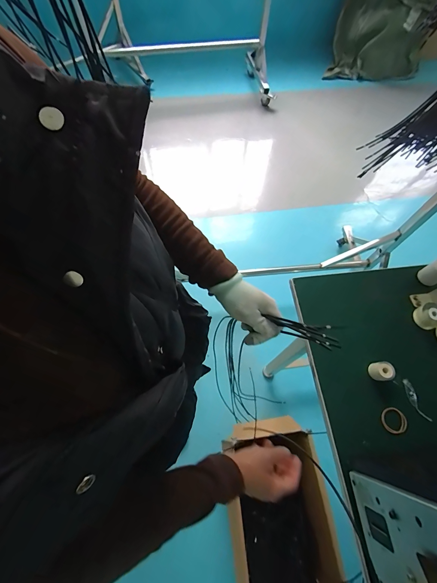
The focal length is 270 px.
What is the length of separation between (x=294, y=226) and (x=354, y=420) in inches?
49.08

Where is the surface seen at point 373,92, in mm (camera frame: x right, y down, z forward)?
(1172, -1506, 2070)

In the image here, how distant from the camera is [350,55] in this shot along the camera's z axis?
6.958 ft

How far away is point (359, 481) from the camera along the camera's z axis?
1.373ft

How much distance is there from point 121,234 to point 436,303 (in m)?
0.67

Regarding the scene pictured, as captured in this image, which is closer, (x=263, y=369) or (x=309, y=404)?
(x=309, y=404)

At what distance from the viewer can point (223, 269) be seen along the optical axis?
389mm

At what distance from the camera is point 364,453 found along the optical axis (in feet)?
1.58

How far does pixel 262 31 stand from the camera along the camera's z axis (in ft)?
5.70

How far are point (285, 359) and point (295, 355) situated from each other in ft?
0.18

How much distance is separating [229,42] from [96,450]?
8.431ft

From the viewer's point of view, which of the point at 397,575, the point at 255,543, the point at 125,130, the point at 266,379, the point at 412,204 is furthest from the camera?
the point at 412,204

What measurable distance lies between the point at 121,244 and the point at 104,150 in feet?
0.15

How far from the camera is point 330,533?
81.8 centimetres

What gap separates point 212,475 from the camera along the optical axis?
356 mm

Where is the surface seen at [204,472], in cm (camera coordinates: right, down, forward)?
(-1.8, 23.8, 36.0)

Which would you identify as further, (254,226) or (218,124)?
(218,124)

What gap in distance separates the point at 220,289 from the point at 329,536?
0.91 meters

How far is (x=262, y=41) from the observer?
1.76m

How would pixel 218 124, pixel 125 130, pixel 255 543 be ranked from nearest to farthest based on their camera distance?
pixel 125 130
pixel 255 543
pixel 218 124

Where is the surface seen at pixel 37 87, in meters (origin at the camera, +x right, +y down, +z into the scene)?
(-0.081, -0.091, 0.123)

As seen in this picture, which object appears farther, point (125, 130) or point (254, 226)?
point (254, 226)

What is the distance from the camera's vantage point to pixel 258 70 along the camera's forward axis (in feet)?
6.45
